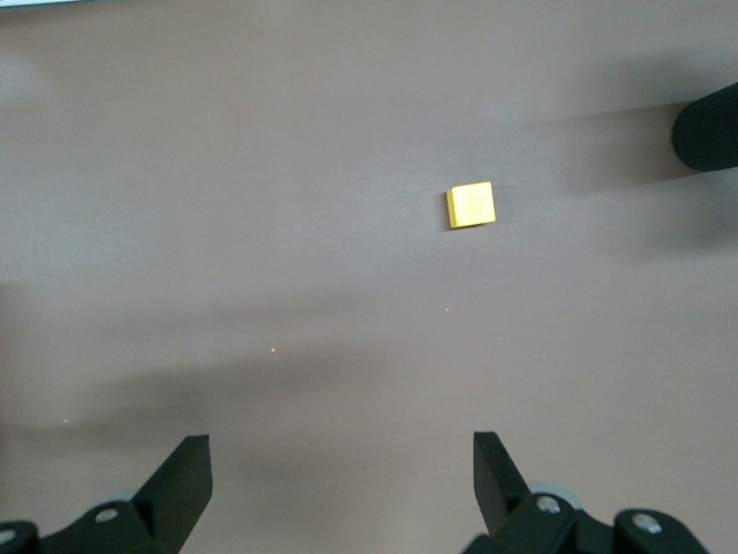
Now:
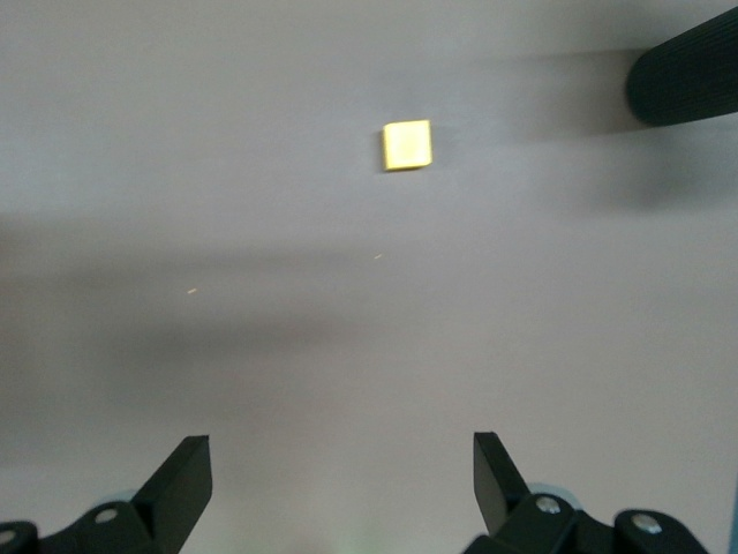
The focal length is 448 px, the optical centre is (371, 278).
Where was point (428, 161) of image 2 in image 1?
[493, 218]
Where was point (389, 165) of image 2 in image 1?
[456, 224]
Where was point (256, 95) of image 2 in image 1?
[331, 168]
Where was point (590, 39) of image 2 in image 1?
[634, 98]
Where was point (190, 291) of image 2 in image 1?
[273, 349]
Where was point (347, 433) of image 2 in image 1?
[425, 482]
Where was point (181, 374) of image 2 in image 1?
[265, 429]
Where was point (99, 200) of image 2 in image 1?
[191, 269]
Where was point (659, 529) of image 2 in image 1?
on the gripper
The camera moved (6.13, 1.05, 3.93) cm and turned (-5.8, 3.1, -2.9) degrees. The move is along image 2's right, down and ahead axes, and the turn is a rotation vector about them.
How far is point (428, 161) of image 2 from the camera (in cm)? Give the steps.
Same point in image 1: (493, 218)
Lens distortion: small
Corrected for the turn = (493, 218) rotated by (5.8, -3.1, 2.9) degrees = (473, 178)
Shift in x = 473 - 428 = 45 px
Pixels from centre = 473 - 371 = 102 px
Depth = (focal length * move right - pixels from centre * move ahead) / shift = (448 * 6.13 - 102 * 3.93) / 45 = (2746.24 - 400.86) / 45 = 2345.38 / 45 = 52.1 cm
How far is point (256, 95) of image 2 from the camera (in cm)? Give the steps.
Same point in image 1: (331, 168)
Lens distortion: small
Corrected for the turn = (331, 168) rotated by (5.8, -3.1, 2.9) degrees = (312, 115)
Shift in x = 312 - 256 = 56 px
Pixels from centre = 312 - 371 = -59 px
Depth = (focal length * move right - pixels from centre * move ahead) / shift = (448 * 6.13 - (-59) * 3.93) / 56 = (2746.24 - (-231.87)) / 56 = 2978.11 / 56 = 53.2 cm
